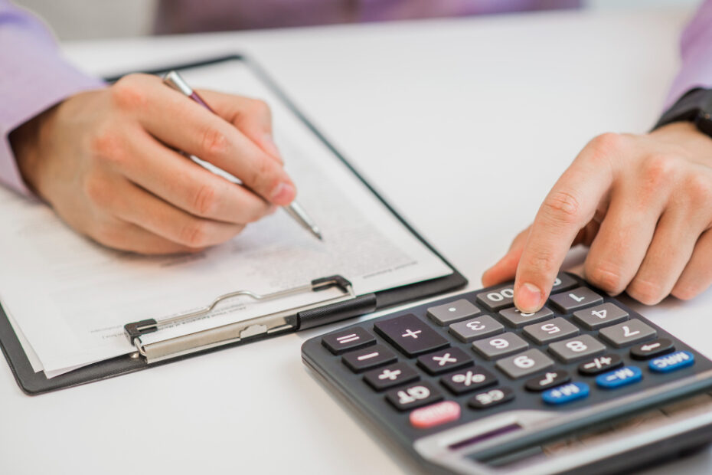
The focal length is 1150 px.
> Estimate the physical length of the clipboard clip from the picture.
approximately 4.1 inches
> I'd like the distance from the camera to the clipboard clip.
approximately 21.1 inches
